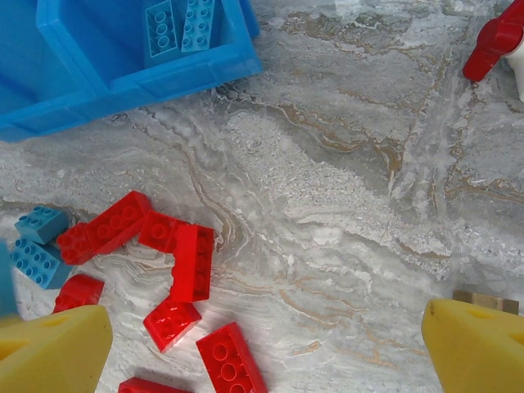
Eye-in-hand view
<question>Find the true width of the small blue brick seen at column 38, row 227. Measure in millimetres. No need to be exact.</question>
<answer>Around 45 mm across.</answer>
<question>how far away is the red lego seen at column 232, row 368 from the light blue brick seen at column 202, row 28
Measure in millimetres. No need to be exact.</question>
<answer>Roughly 316 mm.</answer>
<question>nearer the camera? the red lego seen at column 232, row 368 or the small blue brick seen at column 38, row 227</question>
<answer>I'd say the red lego.</answer>
